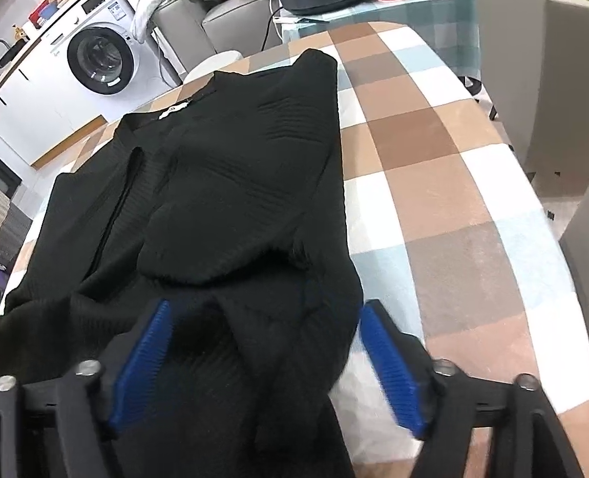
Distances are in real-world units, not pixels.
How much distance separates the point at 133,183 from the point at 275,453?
1.128 feet

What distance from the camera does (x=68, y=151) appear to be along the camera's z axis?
6.815ft

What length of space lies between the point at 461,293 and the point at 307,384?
0.106 metres

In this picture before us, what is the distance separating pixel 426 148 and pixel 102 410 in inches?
10.55

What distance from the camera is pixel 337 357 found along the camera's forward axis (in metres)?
0.163

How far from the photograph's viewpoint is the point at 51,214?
380mm

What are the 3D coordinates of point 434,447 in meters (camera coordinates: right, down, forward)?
(0.031, 0.044, 0.051)

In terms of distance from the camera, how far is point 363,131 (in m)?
0.276

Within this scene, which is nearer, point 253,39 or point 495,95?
point 495,95

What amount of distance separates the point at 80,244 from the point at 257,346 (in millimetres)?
285

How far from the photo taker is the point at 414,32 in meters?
0.356

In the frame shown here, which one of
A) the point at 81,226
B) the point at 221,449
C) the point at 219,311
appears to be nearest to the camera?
the point at 221,449

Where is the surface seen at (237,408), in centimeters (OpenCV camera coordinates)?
(-3.2, 10.5, 17.1)

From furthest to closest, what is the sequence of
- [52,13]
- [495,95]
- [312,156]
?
[52,13], [495,95], [312,156]

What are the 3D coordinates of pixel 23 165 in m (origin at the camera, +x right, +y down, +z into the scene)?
(-2.694, -0.712, 2.206)

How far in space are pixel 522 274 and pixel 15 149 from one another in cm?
352.2

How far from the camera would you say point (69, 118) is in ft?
6.277

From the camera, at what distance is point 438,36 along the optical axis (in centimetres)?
70.8

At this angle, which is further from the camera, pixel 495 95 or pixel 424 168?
pixel 495 95

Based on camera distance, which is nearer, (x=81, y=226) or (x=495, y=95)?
(x=81, y=226)

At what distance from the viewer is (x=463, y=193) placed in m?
0.207

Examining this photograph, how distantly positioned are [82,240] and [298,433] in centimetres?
33.1

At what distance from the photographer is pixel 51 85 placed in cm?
162.0
